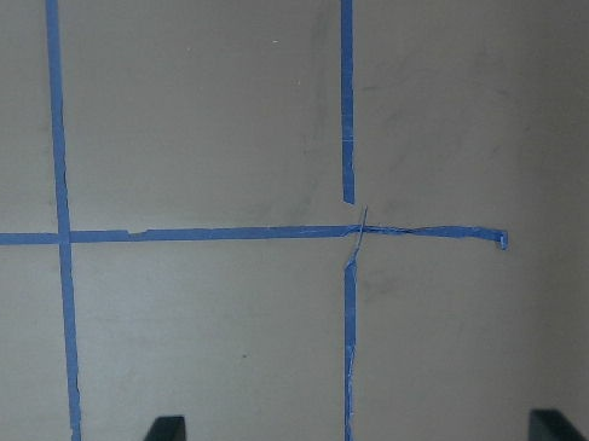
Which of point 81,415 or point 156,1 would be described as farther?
point 81,415

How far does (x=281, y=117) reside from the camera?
0.471 meters

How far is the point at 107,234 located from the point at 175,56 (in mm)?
162

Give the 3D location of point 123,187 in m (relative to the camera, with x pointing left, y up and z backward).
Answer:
(0.144, 0.028, -0.481)

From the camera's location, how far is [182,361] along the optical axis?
49.5cm

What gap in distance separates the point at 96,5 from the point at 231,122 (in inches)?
5.71

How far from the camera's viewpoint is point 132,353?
1.624ft

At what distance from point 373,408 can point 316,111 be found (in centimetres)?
26.4

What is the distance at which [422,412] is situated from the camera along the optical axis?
1.619ft

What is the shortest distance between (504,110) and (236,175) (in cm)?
23.2

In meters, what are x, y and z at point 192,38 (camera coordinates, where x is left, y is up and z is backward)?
(0.084, 0.151, -0.467)

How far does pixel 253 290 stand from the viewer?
487mm

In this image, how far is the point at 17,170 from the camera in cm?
48.1

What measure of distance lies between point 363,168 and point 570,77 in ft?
0.616

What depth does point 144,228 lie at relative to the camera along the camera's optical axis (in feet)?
1.587

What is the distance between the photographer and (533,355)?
486 mm

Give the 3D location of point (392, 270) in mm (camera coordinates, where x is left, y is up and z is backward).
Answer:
(-84, -43, -482)

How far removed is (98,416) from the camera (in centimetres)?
50.2

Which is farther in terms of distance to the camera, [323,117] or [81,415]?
[81,415]

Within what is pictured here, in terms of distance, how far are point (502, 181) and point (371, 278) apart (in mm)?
138

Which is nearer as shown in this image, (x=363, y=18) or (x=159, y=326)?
(x=363, y=18)
